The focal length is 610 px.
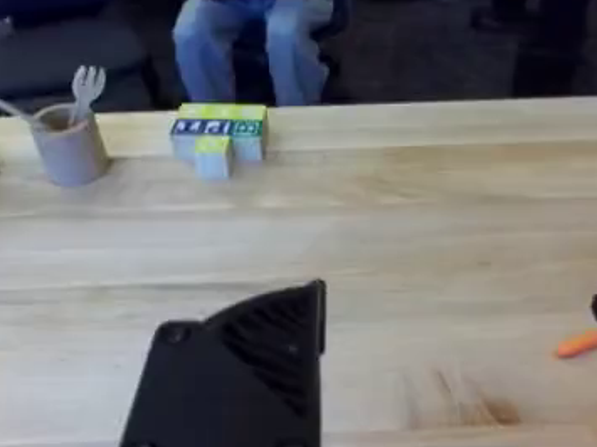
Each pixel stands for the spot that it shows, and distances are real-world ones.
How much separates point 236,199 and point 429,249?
174mm

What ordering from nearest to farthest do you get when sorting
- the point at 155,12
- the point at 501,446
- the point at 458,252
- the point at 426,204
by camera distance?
1. the point at 501,446
2. the point at 458,252
3. the point at 426,204
4. the point at 155,12

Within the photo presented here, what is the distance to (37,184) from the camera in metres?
0.569

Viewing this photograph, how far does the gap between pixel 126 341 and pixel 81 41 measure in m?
1.220

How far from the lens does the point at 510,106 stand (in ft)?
2.010

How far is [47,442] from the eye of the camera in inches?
15.46

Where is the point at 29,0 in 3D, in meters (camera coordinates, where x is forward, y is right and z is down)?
(1.521, -0.646, -0.536)

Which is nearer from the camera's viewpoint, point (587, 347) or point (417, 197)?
point (587, 347)

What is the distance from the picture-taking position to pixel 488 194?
0.526m

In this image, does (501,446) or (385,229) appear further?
(385,229)

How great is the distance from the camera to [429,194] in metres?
0.530

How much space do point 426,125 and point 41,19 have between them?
1.297 metres

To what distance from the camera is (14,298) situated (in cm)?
47.7

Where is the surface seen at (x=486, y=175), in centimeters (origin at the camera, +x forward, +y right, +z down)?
(54.3, 16.9, -4.3)

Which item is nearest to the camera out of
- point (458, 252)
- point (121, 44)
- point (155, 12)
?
point (458, 252)

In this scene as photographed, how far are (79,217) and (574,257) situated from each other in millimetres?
410

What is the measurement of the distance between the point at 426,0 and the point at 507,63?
568 millimetres

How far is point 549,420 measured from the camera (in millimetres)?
380

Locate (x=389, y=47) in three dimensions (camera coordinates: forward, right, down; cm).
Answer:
(235.7, 35.0, -67.3)

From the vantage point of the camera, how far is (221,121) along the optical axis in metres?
0.584

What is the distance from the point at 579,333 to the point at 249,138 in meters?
0.321

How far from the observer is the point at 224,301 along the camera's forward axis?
0.462 meters

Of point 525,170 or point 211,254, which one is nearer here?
point 211,254
